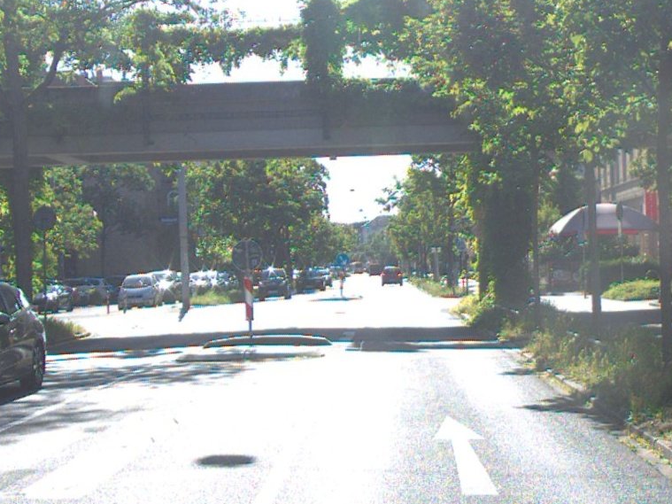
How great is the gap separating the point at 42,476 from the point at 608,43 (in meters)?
6.94

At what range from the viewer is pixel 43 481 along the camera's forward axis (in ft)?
34.3

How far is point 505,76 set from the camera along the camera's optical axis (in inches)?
849

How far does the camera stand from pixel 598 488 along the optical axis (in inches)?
387

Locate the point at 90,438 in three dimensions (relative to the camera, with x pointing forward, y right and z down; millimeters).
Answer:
(13201, -2233, 1617)

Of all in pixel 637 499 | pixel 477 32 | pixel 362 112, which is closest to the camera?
pixel 637 499

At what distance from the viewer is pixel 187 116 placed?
1543 inches

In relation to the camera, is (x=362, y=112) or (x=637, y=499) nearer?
(x=637, y=499)

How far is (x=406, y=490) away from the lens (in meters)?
9.88

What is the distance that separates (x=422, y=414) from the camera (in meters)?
14.6

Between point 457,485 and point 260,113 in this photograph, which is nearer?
point 457,485

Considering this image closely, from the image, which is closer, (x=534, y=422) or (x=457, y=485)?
(x=457, y=485)

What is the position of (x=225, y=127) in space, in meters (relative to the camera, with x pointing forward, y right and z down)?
(39.31, -3.00, -3.26)

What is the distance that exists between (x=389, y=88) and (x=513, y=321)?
9358 millimetres

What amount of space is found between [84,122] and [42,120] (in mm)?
1152

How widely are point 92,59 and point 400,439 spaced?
1073 inches

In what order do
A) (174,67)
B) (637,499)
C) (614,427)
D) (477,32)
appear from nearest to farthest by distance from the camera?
(637,499) → (614,427) → (477,32) → (174,67)

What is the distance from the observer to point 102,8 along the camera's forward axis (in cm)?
3455

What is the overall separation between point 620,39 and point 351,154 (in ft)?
94.2

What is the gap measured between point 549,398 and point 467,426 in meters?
3.04

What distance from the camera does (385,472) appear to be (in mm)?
10629

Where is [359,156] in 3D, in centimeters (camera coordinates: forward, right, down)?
(4322, 73, -274)

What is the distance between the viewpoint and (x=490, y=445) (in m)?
12.4
